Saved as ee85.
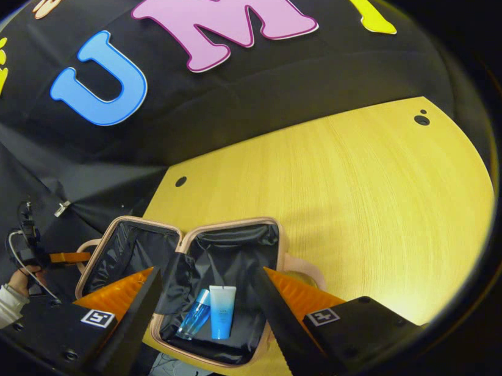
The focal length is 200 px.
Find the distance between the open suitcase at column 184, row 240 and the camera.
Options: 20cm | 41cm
41cm
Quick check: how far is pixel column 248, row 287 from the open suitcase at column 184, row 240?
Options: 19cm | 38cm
19cm
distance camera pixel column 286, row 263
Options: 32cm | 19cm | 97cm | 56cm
32cm
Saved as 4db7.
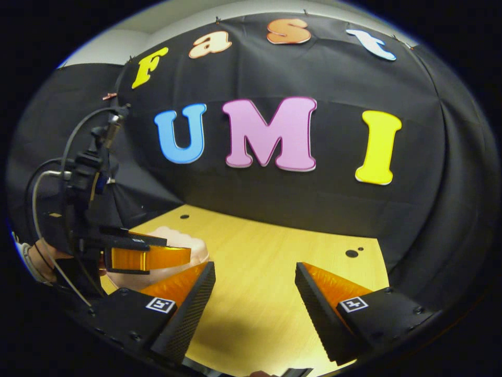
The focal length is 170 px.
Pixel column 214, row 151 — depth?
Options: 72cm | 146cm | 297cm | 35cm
72cm
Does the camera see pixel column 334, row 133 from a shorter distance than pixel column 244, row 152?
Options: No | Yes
Yes
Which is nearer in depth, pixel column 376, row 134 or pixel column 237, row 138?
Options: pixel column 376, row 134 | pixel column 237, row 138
pixel column 376, row 134
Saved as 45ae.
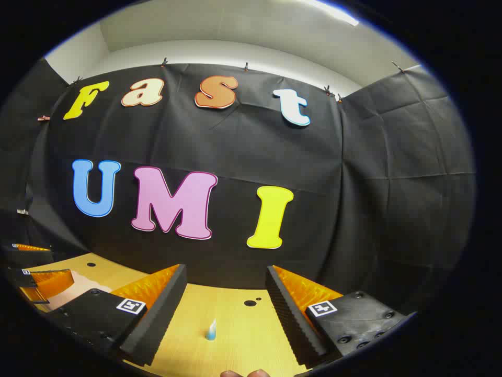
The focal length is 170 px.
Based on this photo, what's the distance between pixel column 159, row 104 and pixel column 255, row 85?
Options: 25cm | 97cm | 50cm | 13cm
50cm
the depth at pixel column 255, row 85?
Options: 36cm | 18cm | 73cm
73cm
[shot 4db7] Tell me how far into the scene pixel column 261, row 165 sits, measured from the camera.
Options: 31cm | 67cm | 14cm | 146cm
67cm
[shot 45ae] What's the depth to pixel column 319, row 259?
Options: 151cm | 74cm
74cm
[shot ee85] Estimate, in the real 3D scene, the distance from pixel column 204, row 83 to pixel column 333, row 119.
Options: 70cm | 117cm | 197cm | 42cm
42cm
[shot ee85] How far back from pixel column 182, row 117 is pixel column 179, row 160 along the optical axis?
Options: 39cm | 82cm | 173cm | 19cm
19cm
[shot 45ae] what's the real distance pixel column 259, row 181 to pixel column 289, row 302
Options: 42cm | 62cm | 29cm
62cm
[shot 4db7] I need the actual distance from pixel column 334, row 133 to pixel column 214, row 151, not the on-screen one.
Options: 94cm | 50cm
50cm
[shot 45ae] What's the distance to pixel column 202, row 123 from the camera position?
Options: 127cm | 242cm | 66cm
66cm
